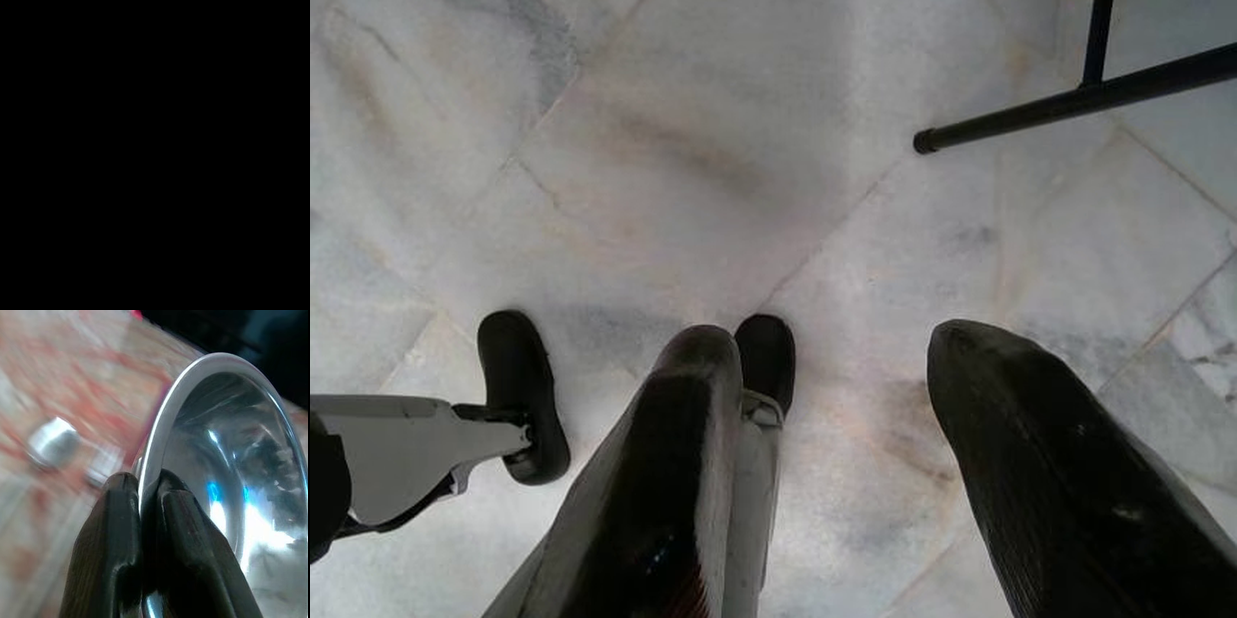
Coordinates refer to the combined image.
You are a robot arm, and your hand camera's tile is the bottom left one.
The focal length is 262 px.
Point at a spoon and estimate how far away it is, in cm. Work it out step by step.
Pixel: (52, 443)
Opposite edges: (40, 426), (67, 462)
Size in the image = √((67 − 40)² + (462 − 426)²) = 45 px
Real size ≈ 3.9 cm
Depth = focal length × real size / size in the image = 262 × 3.9 / 45 = 22.7 cm
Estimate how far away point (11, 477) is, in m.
0.202
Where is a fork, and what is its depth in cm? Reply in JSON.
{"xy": [101, 467], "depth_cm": 24.8}
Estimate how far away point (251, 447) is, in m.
0.173
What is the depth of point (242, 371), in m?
0.133
